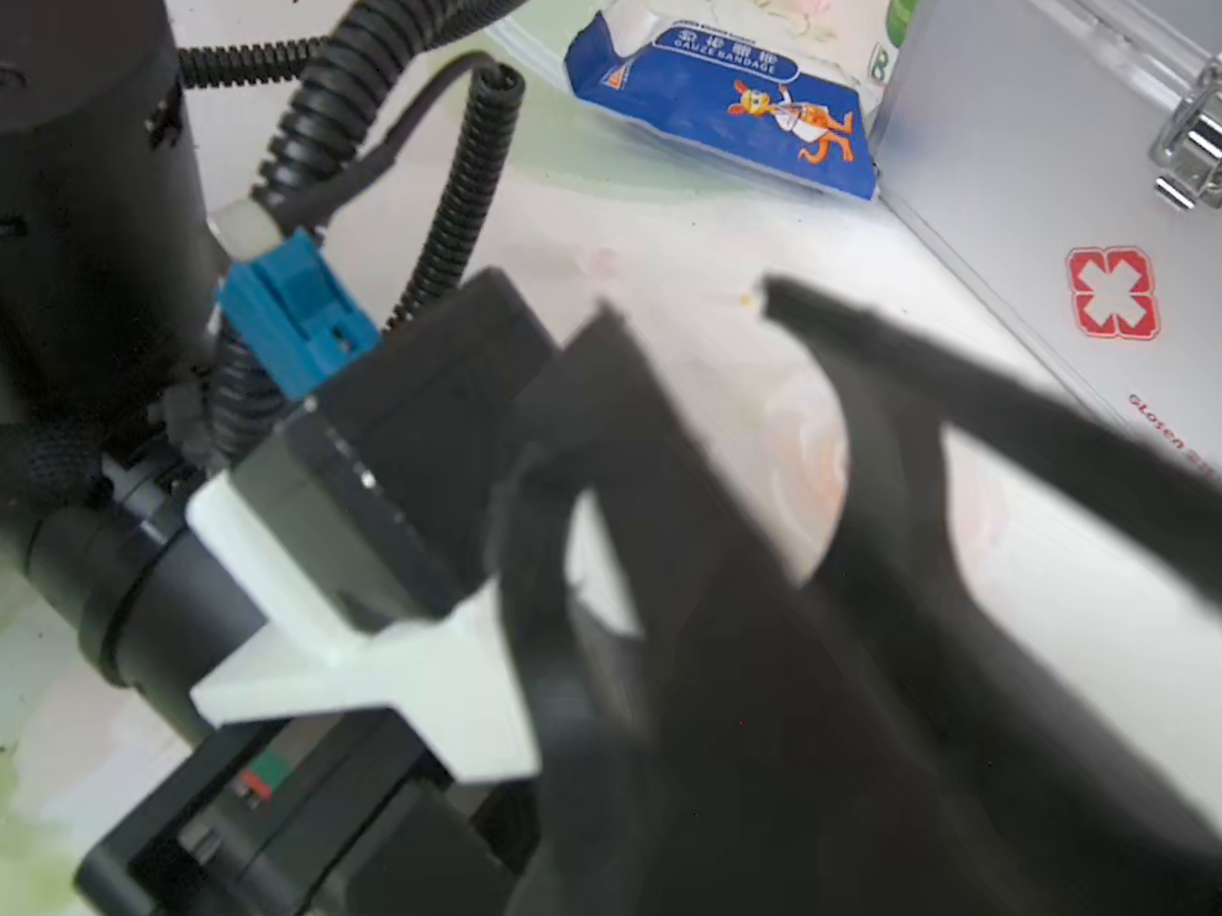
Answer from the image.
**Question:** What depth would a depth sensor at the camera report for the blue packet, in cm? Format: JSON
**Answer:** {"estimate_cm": 35.7}

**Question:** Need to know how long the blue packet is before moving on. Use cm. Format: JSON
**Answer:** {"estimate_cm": 13.4}

